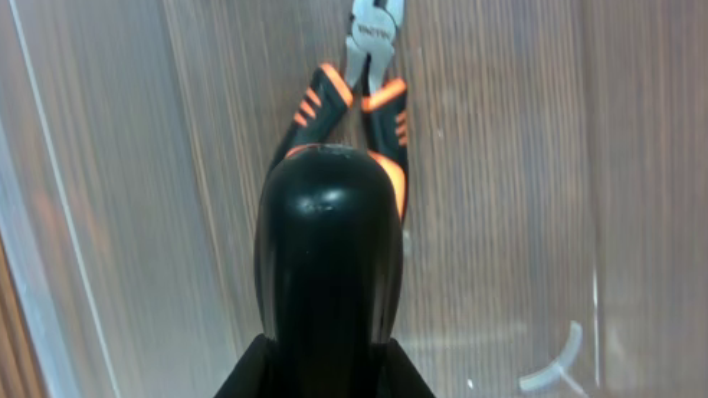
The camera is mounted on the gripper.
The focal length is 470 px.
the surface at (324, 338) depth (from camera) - 7.1 centimetres
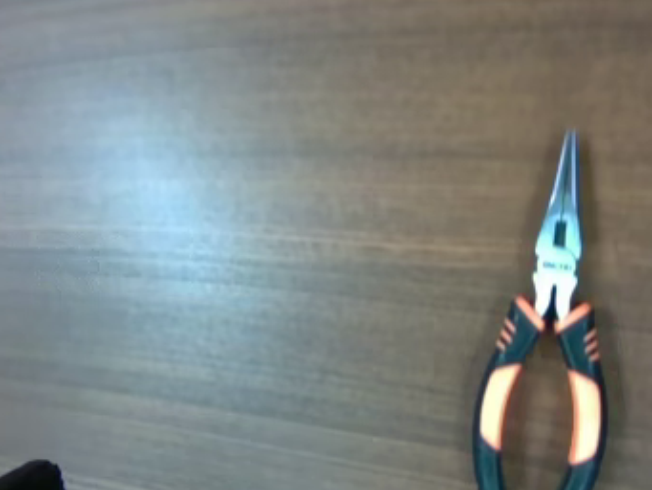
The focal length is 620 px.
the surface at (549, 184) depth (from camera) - 27.5 centimetres
